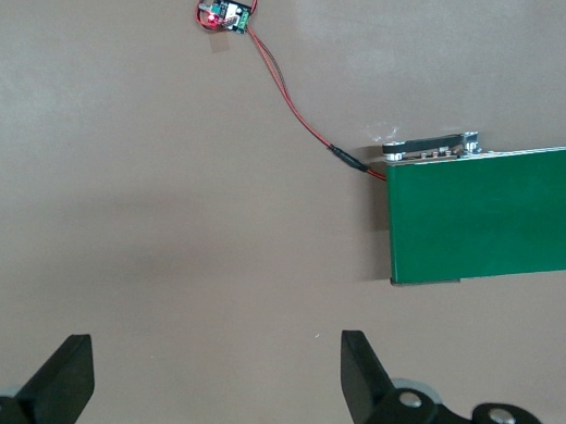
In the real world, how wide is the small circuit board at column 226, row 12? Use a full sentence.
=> A grasp on the small circuit board at column 226, row 12 requires a jaw opening of about 1.4 inches.
